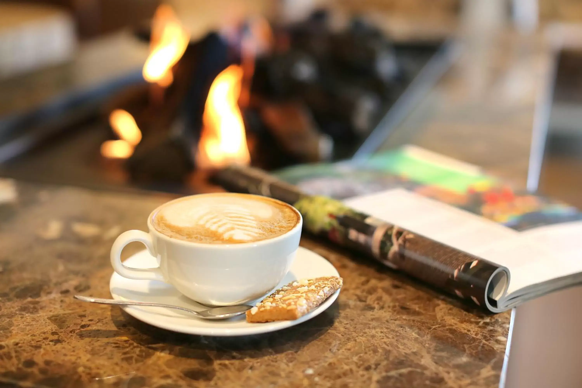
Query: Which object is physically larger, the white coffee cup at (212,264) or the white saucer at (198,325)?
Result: white saucer
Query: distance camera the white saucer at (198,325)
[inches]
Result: 23.4
